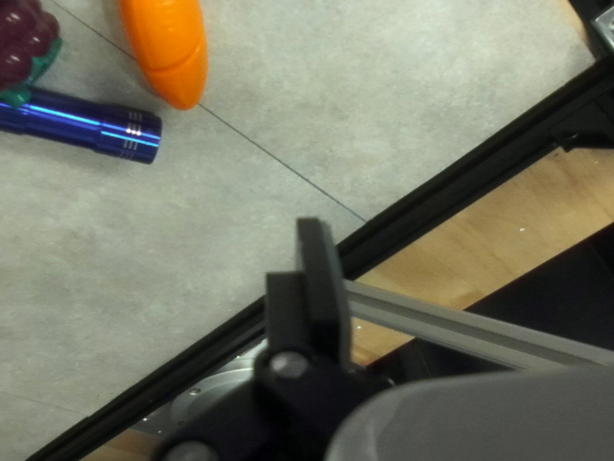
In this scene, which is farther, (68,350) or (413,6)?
(68,350)

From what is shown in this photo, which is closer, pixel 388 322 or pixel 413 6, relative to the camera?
pixel 413 6

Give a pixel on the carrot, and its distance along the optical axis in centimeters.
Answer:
(165, 29), 26.8 centimeters

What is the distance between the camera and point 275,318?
0.405 feet

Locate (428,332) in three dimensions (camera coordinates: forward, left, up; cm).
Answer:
(36.5, -6.7, -5.7)

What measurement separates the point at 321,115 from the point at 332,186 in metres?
0.06

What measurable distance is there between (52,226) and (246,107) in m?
0.14

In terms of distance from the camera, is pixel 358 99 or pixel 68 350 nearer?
pixel 358 99

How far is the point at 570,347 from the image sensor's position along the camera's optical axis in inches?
13.08

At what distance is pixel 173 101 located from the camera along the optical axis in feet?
0.99

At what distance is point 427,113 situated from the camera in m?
0.37

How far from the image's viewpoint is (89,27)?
0.29m

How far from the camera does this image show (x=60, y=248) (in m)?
0.39

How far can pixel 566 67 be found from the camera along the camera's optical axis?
362 mm

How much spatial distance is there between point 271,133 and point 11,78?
0.14 metres

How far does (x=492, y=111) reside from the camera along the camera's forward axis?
376 mm

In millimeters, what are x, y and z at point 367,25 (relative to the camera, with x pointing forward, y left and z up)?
(320, -30, 100)
